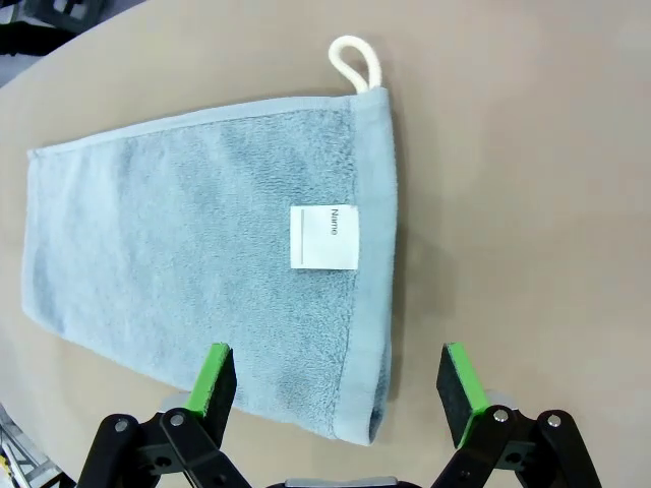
Tell me if point (180, 434) is nearer to the camera than 6 centimeters. Return a boolean. false
Estimate the camera's range to point (601, 466). Close to 14.7 centimeters.
Looking at this photo, is point (617, 181) or point (132, 44) farther from where the picture was taken? Point (132, 44) is the more distant one.
For this image, determine the depth of point (436, 333). Maybe 17.3 centimeters.
Say whether point (592, 279) is located less than 7 centimeters from the camera that shot this. Return a boolean. false
What distance is point (534, 16) from the camera at? Its depth is about 13.0 centimeters.
Calculate the distance from point (601, 466) to point (534, 16). ~25.0 centimeters
